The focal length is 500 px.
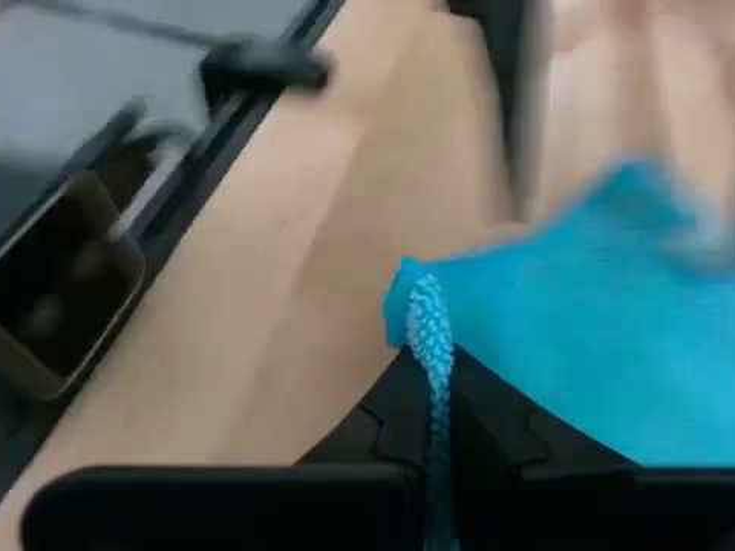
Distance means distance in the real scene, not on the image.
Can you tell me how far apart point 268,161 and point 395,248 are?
0.223 ft

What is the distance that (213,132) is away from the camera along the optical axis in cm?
21.6

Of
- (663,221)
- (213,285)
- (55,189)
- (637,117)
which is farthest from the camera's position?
(637,117)

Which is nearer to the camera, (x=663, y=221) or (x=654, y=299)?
(x=654, y=299)

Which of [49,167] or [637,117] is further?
[637,117]

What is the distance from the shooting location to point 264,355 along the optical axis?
0.152 m

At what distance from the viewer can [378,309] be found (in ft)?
0.542

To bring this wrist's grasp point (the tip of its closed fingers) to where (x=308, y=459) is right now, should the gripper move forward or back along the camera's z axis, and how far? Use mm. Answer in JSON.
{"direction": "back", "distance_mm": 48}

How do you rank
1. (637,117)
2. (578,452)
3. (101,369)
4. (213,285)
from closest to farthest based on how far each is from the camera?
(578,452)
(101,369)
(213,285)
(637,117)

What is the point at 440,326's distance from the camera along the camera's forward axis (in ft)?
0.328

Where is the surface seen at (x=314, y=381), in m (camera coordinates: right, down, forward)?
(-0.016, 0.032, 0.148)

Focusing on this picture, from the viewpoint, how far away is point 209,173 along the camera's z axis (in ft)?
0.656

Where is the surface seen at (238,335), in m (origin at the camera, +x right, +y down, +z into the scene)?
(-0.040, 0.019, 0.156)

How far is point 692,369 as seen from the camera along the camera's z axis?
15.7 centimetres

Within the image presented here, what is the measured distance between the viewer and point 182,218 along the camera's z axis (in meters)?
0.184

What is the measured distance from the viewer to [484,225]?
7.55 inches

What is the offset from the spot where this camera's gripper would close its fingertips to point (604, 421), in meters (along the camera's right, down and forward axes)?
(0.058, 0.024, 0.037)

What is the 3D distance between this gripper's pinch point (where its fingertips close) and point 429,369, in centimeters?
1.9

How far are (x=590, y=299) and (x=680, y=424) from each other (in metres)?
0.048

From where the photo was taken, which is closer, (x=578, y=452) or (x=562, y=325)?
(x=578, y=452)

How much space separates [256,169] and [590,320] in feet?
0.455

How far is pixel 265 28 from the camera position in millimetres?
272

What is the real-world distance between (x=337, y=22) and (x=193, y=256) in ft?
0.591

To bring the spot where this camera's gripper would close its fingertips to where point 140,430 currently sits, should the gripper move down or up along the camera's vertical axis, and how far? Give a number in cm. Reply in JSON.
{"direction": "down", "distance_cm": 2.3}

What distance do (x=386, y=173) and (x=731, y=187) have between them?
15.4 cm

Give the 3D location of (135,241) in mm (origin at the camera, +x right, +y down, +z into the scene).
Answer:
(-82, -12, 177)

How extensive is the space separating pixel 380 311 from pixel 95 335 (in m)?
0.084
